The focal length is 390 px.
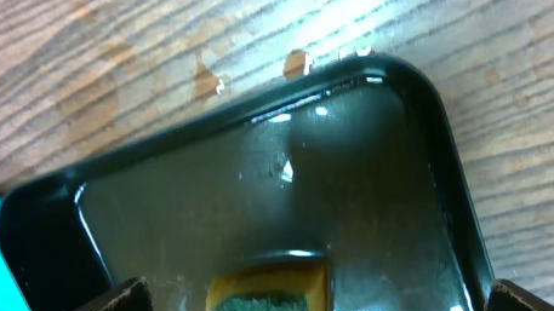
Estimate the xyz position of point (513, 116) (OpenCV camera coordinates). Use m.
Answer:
(0.099, -0.016, 0.156)

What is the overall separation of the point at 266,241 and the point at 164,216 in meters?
0.053

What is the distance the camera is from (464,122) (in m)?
0.161

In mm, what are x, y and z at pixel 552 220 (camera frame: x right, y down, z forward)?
(121, 29, 160)

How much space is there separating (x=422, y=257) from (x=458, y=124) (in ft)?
0.207

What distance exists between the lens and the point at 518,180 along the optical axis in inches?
6.31

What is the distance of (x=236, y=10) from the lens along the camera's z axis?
175mm

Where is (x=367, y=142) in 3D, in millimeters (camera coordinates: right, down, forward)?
(40, -6, 171)

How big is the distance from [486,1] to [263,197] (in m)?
0.128

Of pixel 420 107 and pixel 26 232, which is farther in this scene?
pixel 26 232

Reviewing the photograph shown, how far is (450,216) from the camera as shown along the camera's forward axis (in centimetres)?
16.9

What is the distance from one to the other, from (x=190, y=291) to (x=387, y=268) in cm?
10.1

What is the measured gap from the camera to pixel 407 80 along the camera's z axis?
16.2 centimetres

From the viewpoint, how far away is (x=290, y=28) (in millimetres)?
171

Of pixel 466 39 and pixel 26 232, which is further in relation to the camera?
pixel 26 232

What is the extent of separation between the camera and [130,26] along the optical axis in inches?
7.44

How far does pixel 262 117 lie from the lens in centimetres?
18.0

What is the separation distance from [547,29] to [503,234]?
0.089 metres

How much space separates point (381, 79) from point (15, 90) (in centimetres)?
18.2

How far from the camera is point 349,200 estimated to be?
0.178 metres

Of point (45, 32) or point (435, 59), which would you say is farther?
point (45, 32)
